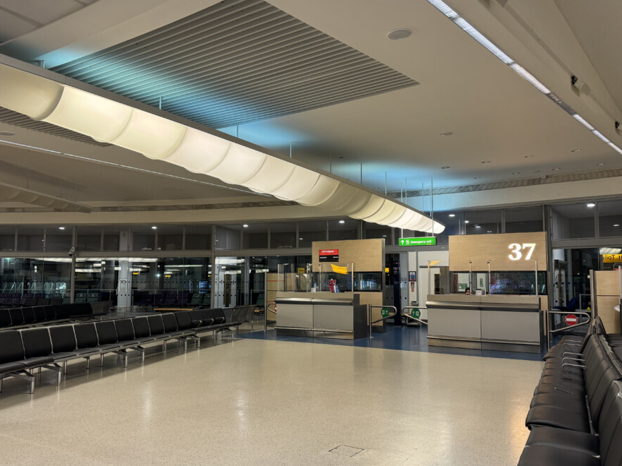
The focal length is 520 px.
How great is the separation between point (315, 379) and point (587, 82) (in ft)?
17.8

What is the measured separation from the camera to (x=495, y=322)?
10.7 m

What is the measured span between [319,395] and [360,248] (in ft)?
28.5

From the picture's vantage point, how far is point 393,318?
1619cm

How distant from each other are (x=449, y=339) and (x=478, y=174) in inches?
163

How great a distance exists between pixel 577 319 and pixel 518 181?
12.9 ft

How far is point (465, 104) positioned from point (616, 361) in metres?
4.44

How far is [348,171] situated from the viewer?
12133mm

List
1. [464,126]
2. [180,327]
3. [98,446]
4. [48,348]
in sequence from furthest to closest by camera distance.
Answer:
[180,327]
[464,126]
[48,348]
[98,446]

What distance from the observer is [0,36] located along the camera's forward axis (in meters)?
5.15

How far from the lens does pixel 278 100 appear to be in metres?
7.26

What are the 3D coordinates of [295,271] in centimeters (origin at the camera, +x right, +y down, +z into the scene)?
(-43, 103, 1380)

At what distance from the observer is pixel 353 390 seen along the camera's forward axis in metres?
6.64

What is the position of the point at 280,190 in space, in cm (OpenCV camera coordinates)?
(-48, -65, 803)

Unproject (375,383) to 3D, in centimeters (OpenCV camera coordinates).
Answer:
(88, 205, 705)

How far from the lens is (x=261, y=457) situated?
4.09 metres

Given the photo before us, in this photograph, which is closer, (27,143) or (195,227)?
(27,143)

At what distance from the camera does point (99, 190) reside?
15680mm

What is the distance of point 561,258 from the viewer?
43.3ft

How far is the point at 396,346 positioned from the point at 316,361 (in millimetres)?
2633

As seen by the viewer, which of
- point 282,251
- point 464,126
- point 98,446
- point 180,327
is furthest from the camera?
point 282,251

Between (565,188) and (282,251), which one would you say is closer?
(565,188)
